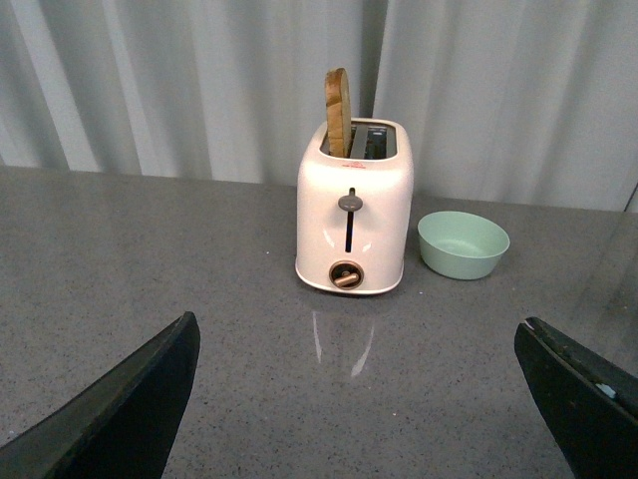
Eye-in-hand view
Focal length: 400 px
the mint-green bowl seen at (463,244) est. width (cm):
11.4
deeper object, the mint-green bowl seen at (463,244) vs the toaster seen at (354,216):
mint-green bowl
